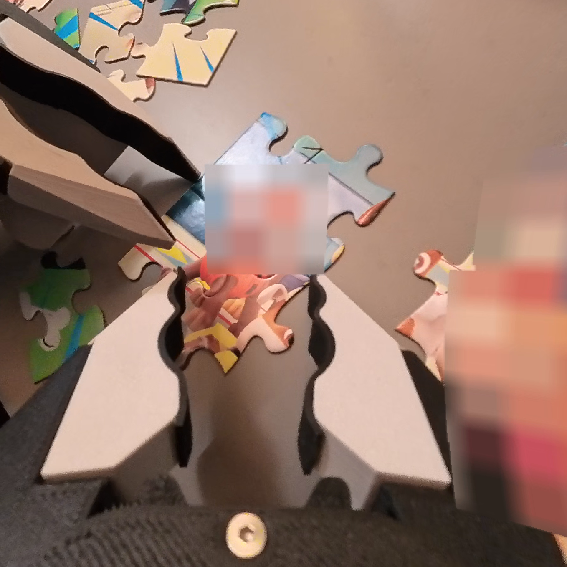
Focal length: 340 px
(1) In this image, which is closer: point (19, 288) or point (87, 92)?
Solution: point (87, 92)
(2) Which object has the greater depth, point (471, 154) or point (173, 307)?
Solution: point (471, 154)
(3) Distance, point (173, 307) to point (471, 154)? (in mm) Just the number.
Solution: 152
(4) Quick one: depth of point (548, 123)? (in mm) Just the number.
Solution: 168
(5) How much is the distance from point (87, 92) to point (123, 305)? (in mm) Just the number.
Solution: 100
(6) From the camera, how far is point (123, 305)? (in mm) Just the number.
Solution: 169
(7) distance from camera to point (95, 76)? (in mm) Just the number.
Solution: 158
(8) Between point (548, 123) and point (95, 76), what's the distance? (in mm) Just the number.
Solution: 208
